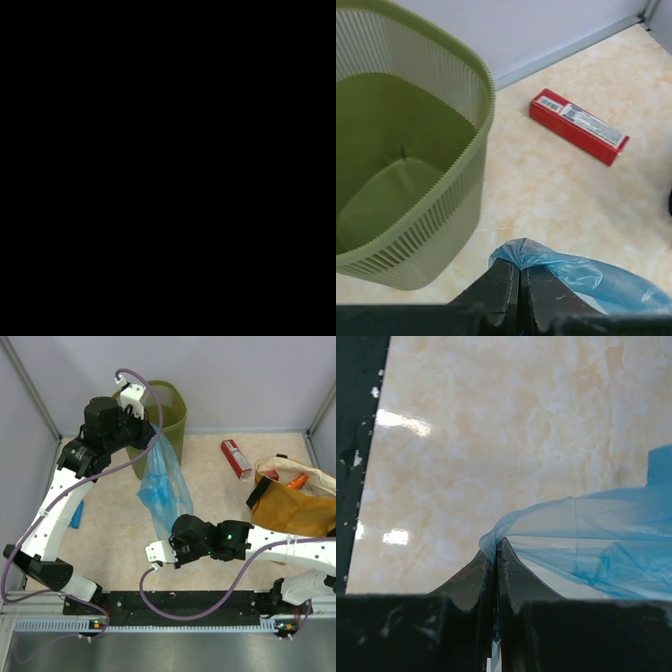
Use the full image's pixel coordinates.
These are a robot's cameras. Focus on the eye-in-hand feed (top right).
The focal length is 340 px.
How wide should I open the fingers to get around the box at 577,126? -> Approximately 63 millimetres.
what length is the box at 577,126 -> Approximately 186 millimetres.
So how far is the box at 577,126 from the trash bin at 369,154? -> Approximately 354 millimetres.
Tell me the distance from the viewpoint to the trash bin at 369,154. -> Approximately 531 millimetres.
